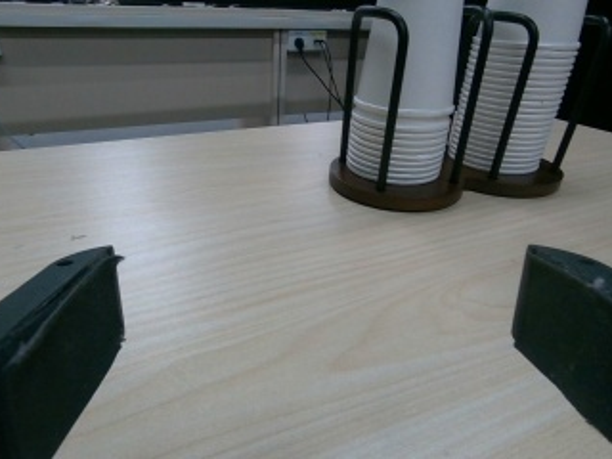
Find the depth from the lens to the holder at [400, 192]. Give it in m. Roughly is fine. 0.30
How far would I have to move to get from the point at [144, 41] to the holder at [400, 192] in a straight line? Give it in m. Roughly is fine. 1.42
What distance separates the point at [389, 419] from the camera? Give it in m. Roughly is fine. 0.15
